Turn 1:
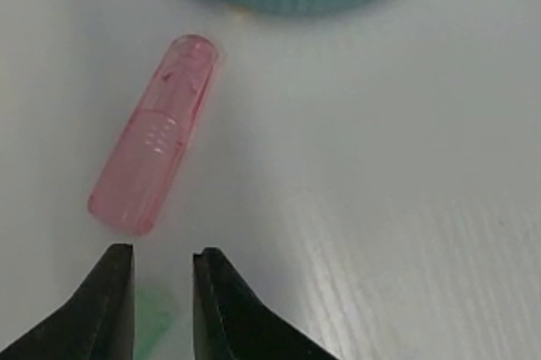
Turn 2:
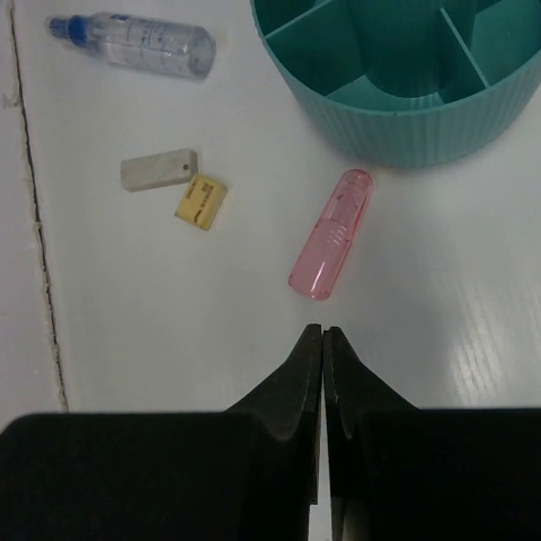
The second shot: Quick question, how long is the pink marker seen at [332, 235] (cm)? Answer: 8
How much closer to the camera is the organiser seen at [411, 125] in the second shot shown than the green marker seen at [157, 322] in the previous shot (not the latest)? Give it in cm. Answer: 8
